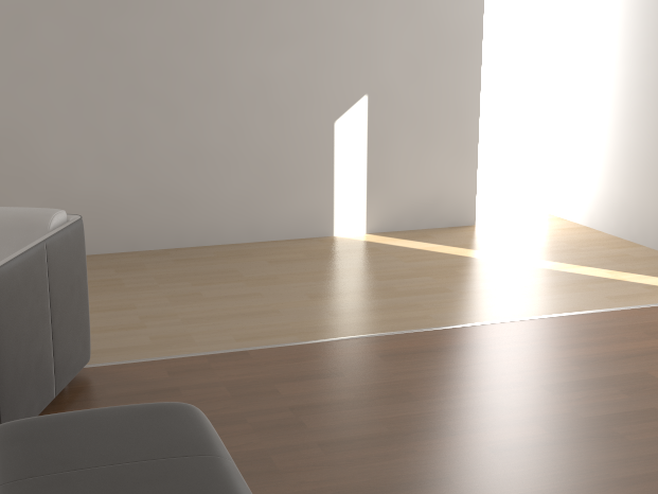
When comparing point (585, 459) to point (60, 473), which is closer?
point (60, 473)

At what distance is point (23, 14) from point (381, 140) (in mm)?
2415

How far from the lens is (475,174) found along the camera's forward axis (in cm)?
660

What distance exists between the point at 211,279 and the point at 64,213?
5.50ft

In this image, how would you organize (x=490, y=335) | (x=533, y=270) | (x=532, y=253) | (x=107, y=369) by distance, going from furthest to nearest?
(x=532, y=253) → (x=533, y=270) → (x=490, y=335) → (x=107, y=369)

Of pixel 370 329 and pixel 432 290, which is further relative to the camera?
pixel 432 290

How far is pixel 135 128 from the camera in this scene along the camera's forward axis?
5718mm

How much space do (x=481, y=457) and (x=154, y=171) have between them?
3.31 meters

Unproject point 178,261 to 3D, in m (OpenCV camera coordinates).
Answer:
(-0.91, 0.09, 5.65)

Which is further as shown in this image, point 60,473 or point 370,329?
point 370,329

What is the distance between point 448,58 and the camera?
249 inches

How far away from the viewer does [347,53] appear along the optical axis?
239 inches

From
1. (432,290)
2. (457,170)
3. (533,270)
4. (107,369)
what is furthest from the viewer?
(457,170)

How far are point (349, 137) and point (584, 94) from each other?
5.50ft

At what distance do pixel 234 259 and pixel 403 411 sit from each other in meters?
2.41

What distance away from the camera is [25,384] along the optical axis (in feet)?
10.4

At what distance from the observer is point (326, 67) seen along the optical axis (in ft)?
19.9

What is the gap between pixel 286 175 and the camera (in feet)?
20.1

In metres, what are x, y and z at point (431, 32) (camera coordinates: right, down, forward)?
(0.67, -1.41, 6.25)

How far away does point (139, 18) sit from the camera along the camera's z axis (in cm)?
558

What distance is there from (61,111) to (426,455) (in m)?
3.41

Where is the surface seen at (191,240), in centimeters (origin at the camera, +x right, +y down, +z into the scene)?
(-89, -4, 600)

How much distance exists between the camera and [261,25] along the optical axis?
5.84m
